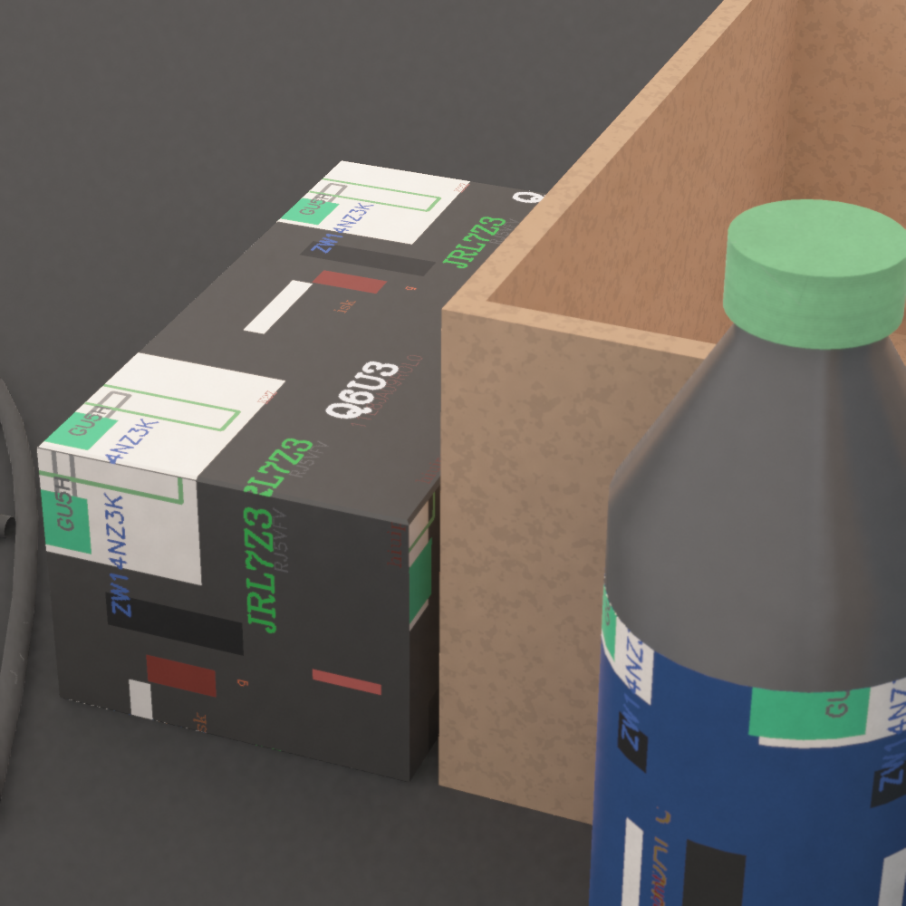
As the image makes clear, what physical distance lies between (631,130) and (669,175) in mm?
38

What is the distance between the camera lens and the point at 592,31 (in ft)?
3.159

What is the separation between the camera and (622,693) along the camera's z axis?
0.427m

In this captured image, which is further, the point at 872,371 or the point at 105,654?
the point at 105,654

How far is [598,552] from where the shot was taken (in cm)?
49.7

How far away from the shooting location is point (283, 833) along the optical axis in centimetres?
52.9

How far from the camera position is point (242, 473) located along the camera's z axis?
1.725ft

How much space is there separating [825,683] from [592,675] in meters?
0.115

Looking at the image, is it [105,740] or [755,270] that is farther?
[105,740]

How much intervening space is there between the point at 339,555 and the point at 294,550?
0.035ft

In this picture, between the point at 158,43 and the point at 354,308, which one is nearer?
the point at 354,308

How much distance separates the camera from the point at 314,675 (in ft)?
1.766

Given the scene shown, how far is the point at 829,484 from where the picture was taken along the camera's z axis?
15.54 inches

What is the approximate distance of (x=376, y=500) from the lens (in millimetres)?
516

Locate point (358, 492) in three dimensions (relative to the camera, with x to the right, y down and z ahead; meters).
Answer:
(-0.020, 0.008, 0.519)

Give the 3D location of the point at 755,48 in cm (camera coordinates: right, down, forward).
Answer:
(8.2, -11.0, 65.6)

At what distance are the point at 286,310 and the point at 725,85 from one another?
134 mm

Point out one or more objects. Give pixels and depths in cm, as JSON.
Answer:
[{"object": "bottle", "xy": [765, 592], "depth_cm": 39.6}]
